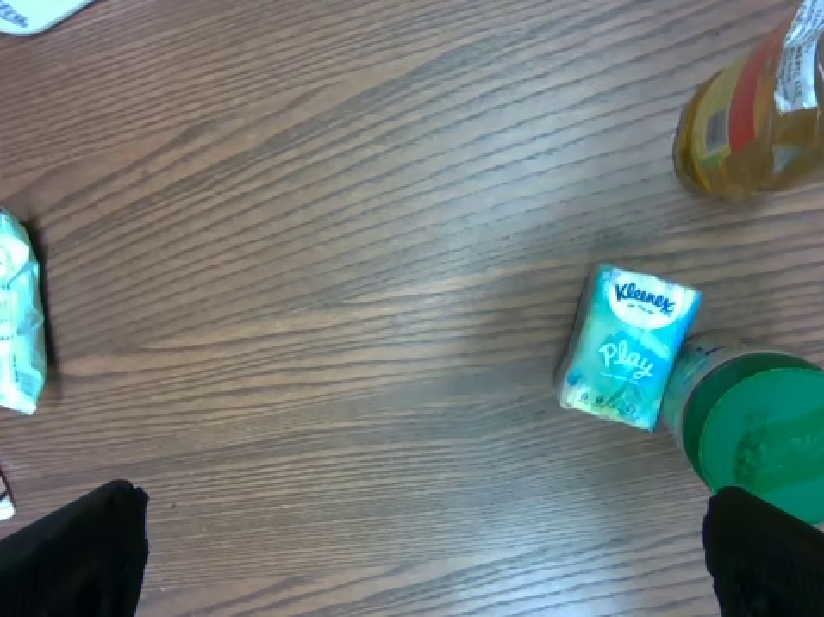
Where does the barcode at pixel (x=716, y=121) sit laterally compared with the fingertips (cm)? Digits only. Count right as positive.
11.1
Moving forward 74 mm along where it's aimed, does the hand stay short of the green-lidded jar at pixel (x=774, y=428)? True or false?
true
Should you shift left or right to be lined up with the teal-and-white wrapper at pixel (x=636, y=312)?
right
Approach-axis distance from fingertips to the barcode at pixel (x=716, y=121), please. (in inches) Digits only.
6.5
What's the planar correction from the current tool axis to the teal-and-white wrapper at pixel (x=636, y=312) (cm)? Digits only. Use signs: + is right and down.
(9.3, 4.1)
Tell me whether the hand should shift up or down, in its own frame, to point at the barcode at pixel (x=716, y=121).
up
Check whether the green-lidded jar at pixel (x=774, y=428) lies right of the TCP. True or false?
true
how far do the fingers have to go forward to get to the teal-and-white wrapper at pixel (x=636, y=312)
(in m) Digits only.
0.169
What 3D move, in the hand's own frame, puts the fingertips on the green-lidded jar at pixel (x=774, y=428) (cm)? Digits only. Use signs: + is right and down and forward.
(12.9, 6.0, 10.5)
